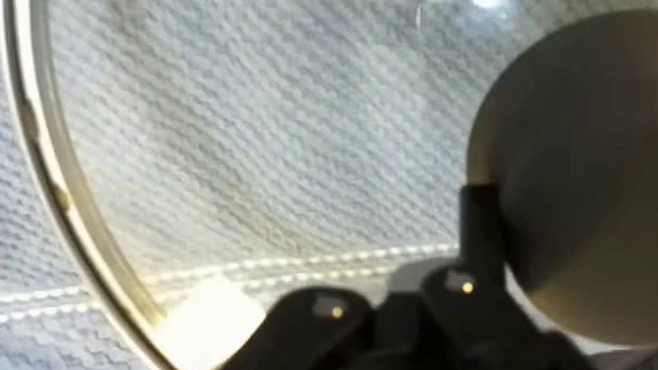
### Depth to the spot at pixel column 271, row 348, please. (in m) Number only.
0.111

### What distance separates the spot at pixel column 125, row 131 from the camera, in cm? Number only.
27.5

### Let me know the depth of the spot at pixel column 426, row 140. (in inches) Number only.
10.7

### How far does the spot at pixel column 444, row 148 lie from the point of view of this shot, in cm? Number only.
27.3

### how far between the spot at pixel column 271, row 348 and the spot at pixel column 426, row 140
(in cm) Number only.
16.9

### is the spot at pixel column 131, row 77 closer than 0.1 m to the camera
No

